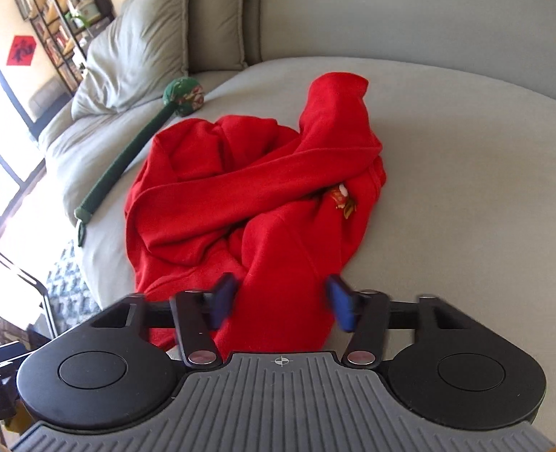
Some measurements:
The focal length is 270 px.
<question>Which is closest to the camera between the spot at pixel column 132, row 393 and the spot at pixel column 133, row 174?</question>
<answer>the spot at pixel column 132, row 393</answer>
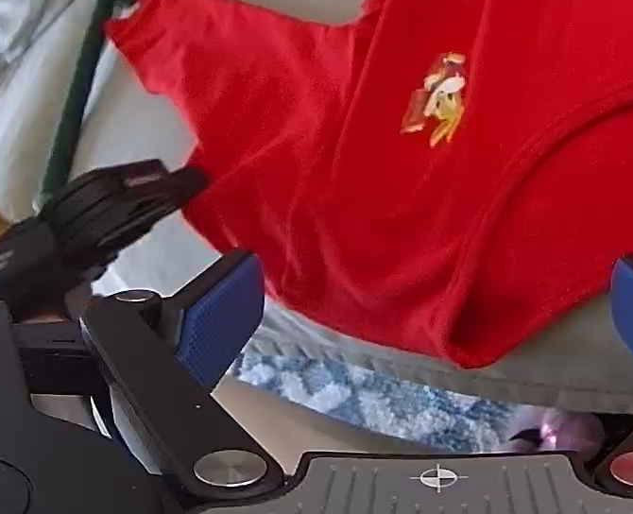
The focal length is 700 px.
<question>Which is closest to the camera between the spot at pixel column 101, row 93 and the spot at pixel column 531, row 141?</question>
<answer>the spot at pixel column 531, row 141</answer>
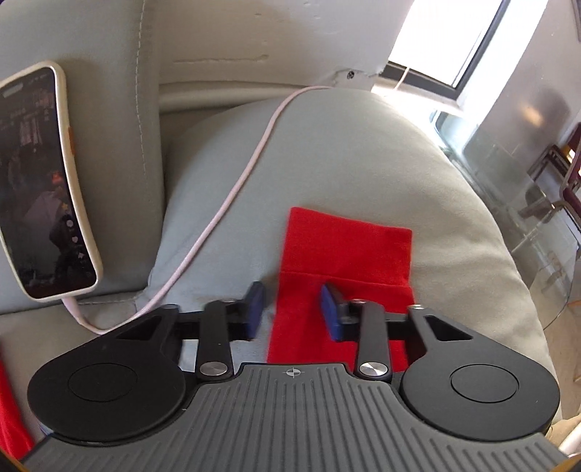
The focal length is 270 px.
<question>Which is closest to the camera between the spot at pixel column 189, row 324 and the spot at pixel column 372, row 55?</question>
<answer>the spot at pixel column 189, row 324</answer>
